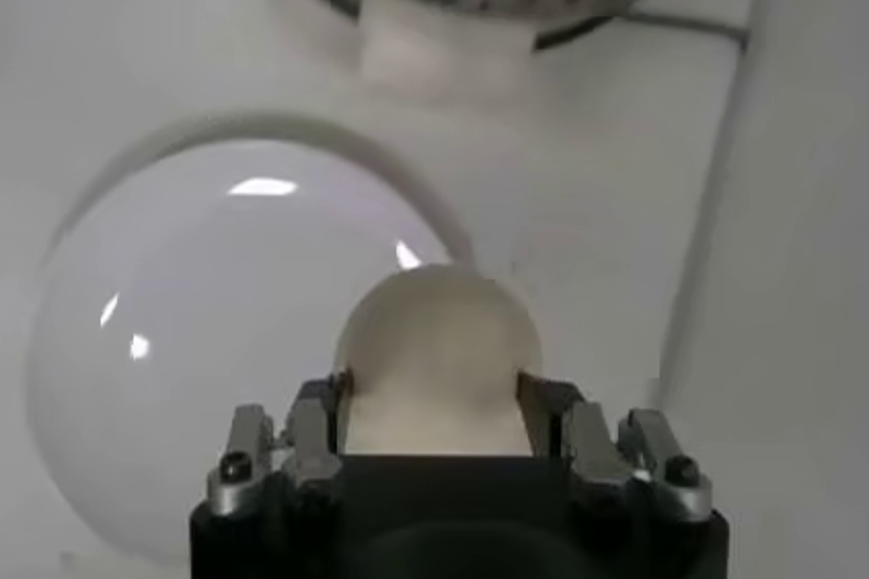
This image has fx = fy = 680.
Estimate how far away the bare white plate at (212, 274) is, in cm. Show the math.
True size ≈ 29.5 cm
Edges: (53, 477), (336, 157)
Size in the image = √((336 - 53)² + (477 - 157)²) = 427 px
Distance = focal length × true size / size in the image = 680 × 29.5 / 427 = 47.0 cm
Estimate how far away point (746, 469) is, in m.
0.46
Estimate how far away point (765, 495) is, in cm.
44.1
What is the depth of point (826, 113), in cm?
47.5
